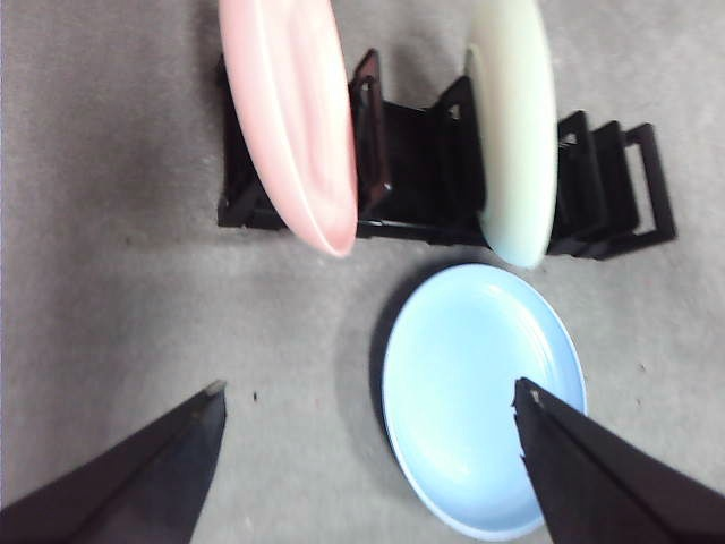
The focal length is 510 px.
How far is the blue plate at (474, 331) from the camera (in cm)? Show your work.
Actual span ~ 19.6 cm
Edges: (434, 512), (523, 283)
Apparent span = sqrt((523 - 434)**2 + (512 - 283)**2) = 246 px
Depth = focal length * actual span / apparent span = 510 * 19.6 / 246 = 40.6 cm
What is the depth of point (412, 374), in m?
0.39
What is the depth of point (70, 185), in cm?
30.8
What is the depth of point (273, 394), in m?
0.34
